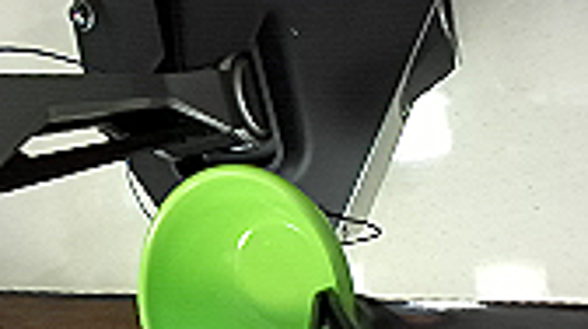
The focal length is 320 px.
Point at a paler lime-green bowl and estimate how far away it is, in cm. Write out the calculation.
Location: (239, 253)
Edge pixels: (145, 246), (341, 246)
Apparent span = 341 − 145 = 196 px
Actual span ≈ 10.6 cm
Depth = focal length × actual span / apparent span = 320 × 10.6 / 196 = 17.3 cm
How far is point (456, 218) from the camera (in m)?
0.70
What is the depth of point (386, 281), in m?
0.80
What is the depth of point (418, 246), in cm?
74.1
